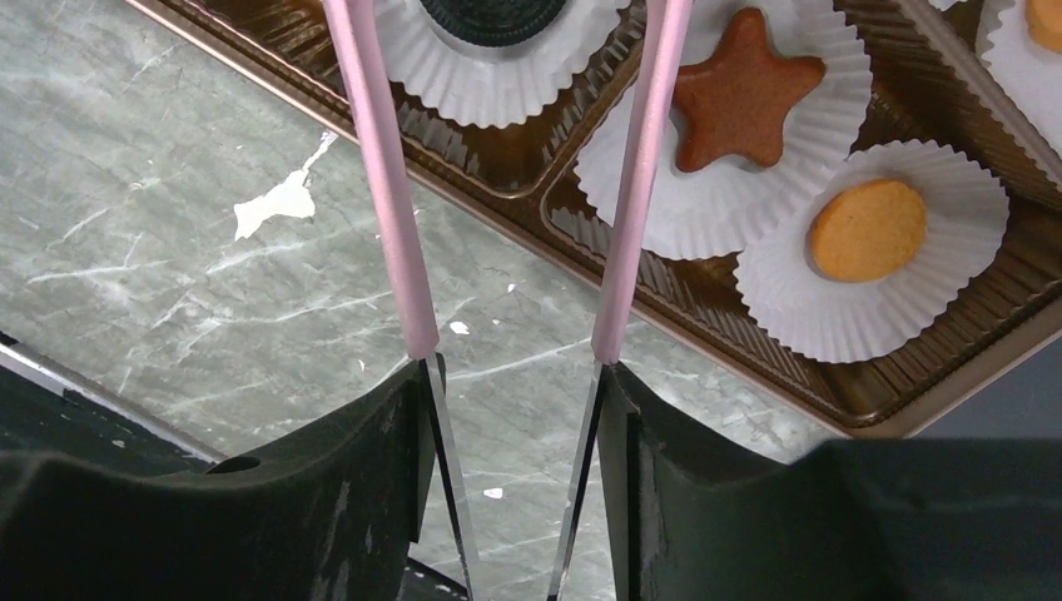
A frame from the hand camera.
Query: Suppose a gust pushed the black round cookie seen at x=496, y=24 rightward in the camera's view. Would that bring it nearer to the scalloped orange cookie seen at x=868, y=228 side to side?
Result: Yes
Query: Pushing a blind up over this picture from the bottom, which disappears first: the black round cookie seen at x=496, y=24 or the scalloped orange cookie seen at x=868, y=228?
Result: The scalloped orange cookie
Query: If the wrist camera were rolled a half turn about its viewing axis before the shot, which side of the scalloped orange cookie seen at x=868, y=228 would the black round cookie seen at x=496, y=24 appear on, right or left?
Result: Right
